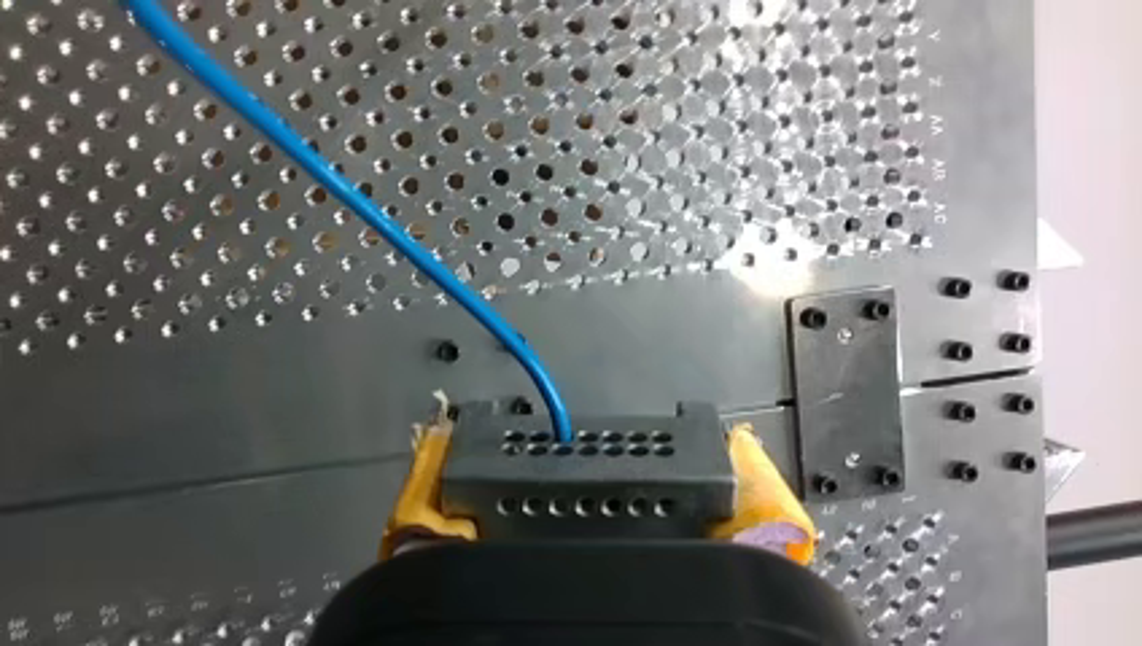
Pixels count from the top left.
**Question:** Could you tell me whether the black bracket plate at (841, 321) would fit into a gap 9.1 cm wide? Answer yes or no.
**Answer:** yes

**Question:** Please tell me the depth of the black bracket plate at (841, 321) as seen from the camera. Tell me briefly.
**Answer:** 38.0 cm or so.

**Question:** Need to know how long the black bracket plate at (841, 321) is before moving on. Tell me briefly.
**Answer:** Looks like 10.0 cm.

